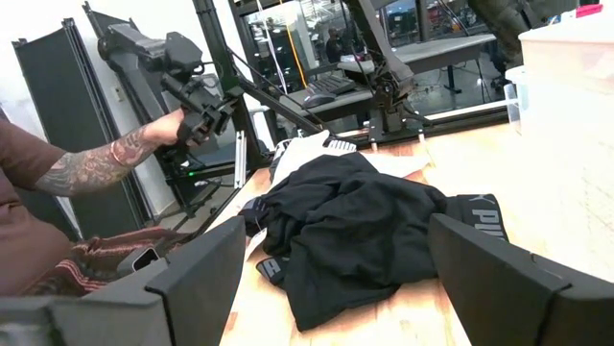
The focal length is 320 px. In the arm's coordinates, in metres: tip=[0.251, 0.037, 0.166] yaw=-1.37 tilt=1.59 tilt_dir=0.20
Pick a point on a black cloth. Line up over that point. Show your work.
Black cloth: pixel (350, 212)
Spot straight below the gripper: below the picture
Error right in the picture ≈ 0.000 m
Error up in the picture ≈ 0.219 m
Picture right, in the arm's axes = (cos(yaw), sin(yaw)) = (cos(-1.37), sin(-1.37)) = (0.199, -0.980)
Picture up, in the arm's axes = (-sin(yaw), cos(yaw)) = (0.980, 0.199)
Move = error right * picture right + error up * picture up = 0.000 * (0.199, -0.980) + 0.219 * (0.980, 0.199) = (0.215, 0.044) m
Target = tip + move = (0.251, 0.037) + (0.215, 0.044) = (0.466, 0.081) m
Length of the move = sqrt(0.215^2 + 0.044^2) = 0.219 m
Lined up before moving (within 0.02 m)? 0.219 >= 0.02, so no
